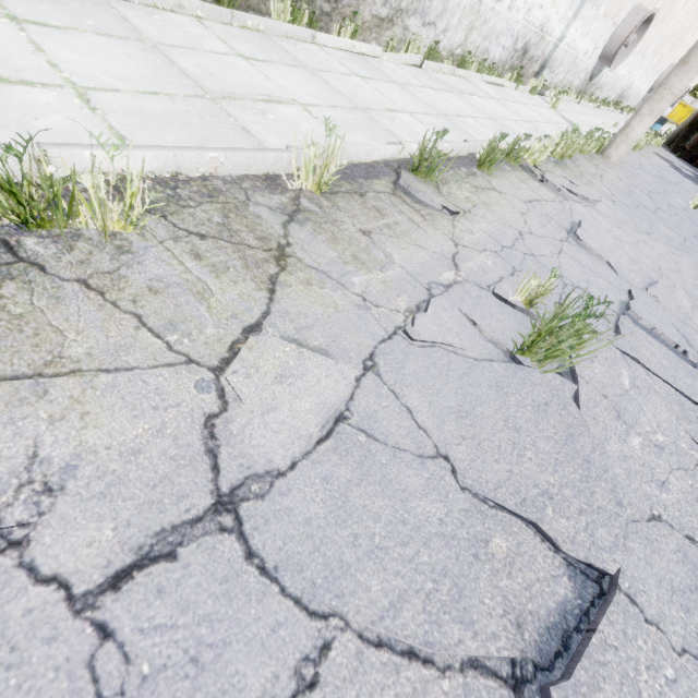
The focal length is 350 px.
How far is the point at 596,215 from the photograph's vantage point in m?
5.08

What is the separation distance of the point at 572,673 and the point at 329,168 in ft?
9.00

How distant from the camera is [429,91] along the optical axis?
626 cm

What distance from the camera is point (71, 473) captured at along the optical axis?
41.1 inches

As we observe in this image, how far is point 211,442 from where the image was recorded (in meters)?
1.26

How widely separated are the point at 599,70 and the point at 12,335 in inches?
950

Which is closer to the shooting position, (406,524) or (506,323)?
(406,524)

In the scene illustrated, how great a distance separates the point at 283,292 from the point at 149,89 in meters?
2.23

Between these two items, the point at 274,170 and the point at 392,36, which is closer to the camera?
the point at 274,170

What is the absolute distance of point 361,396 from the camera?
64.0 inches

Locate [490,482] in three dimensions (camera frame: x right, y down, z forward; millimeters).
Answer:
(634, 600, 1566)

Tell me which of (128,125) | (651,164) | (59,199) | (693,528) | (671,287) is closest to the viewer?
(59,199)

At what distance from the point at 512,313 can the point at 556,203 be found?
10.8ft

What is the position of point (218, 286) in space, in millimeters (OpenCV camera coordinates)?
(-645, -310, 1728)

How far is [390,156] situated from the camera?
352 centimetres

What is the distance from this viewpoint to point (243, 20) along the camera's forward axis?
4504mm

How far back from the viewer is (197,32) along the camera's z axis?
3867mm

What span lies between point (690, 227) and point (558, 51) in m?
9.79

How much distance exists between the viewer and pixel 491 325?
2.30m

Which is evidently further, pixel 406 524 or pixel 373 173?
pixel 373 173

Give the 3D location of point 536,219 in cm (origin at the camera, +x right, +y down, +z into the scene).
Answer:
(216, -149, 403)

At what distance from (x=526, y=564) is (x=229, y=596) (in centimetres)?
114

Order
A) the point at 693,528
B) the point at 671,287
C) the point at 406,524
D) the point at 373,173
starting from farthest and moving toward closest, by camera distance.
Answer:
the point at 671,287 > the point at 373,173 > the point at 693,528 > the point at 406,524
